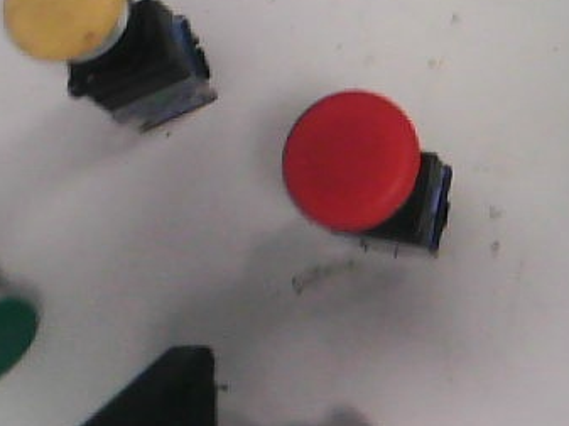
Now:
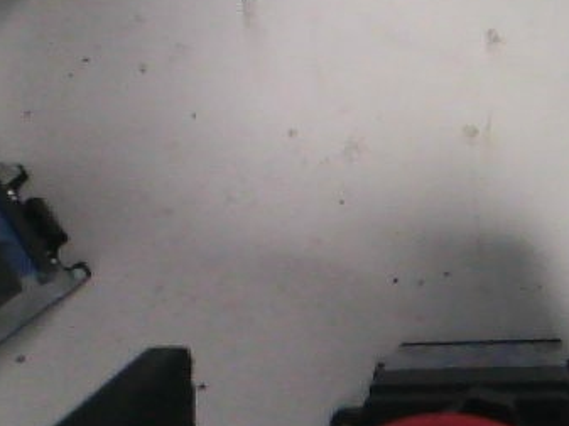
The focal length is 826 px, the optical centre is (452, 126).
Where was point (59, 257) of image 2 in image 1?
[207, 81]
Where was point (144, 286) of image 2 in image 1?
[243, 106]
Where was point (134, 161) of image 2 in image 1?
[255, 43]
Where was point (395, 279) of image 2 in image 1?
hidden
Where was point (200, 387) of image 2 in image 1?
[258, 163]
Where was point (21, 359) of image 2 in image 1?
[168, 134]
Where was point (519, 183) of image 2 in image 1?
[450, 93]
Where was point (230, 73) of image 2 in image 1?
[315, 10]
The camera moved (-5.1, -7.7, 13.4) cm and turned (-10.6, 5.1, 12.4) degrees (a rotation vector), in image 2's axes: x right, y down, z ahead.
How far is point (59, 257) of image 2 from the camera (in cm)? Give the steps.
Same point in image 1: (207, 81)
Lens distortion: small
With the camera's turn undone = (207, 81) rotated by (10.6, -5.1, -12.4) degrees = (97, -13)
Shift in y = -13 - 257 = -270 px
Pixels from centre = -13 - 126 = -139 px
Depth = (focal length * move down - pixels from centre * move ahead) / shift = (826 * (-7.7) - (-139) * 13.4) / (-270) = (-6360.2 - (-1862.6)) / (-270) = -4497.6 / (-270) = 16.7 cm
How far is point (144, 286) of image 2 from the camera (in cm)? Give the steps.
Same point in image 1: (243, 106)
Lens distortion: small
With the camera's turn undone = (243, 106) rotated by (10.6, -5.1, -12.4) degrees = (143, 5)
Shift in y = 5 - 286 = -281 px
Pixels from centre = 5 - 126 = -121 px
Depth = (focal length * move down - pixels from centre * move ahead) / shift = (826 * (-7.7) - (-121) * 13.4) / (-281) = (-6360.2 - (-1621.4)) / (-281) = -4738.8 / (-281) = 16.9 cm
